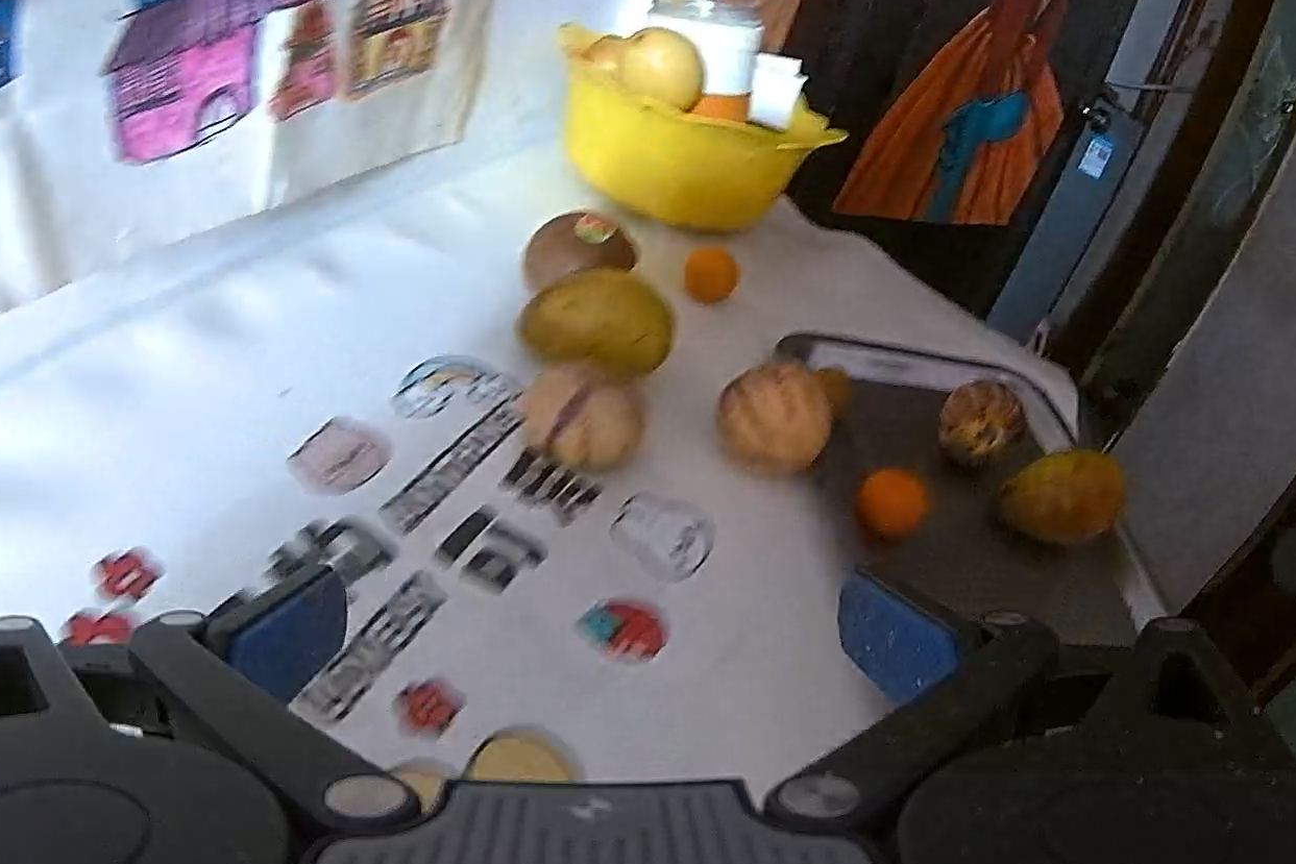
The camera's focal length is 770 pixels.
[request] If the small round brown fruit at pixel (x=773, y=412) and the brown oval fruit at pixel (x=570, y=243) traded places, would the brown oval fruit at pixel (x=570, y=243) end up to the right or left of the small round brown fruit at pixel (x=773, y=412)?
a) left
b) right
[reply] b
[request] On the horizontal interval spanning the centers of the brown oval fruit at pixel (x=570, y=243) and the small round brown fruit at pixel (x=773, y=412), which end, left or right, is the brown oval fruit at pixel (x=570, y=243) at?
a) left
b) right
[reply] a
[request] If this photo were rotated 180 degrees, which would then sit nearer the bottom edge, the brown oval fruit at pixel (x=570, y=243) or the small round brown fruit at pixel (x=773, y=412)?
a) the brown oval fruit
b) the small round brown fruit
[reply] a
